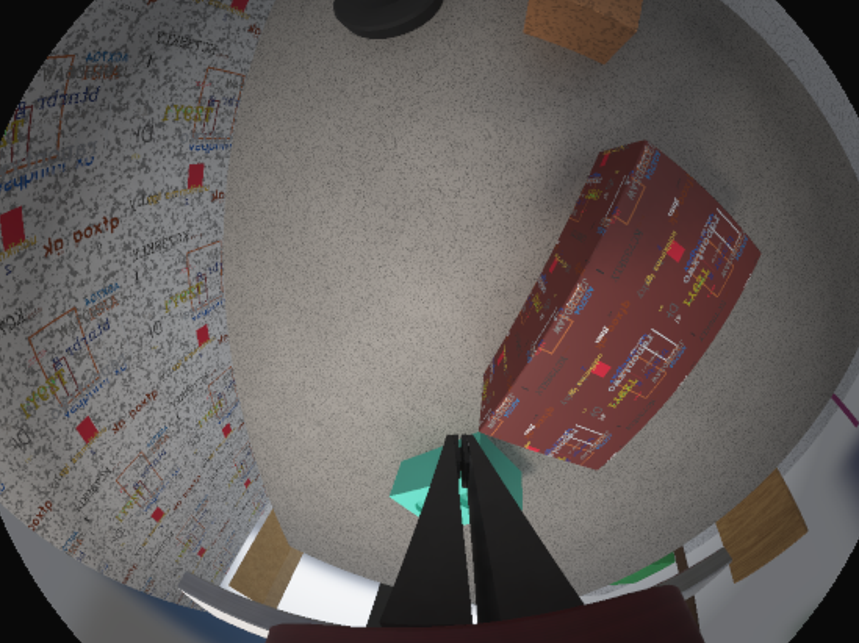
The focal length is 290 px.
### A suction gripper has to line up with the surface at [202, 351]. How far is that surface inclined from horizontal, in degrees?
90°

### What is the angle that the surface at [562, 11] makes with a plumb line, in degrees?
0°

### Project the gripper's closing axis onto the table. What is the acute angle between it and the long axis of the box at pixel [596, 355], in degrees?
69°

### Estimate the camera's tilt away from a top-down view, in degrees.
28°

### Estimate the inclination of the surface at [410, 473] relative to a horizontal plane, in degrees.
90°

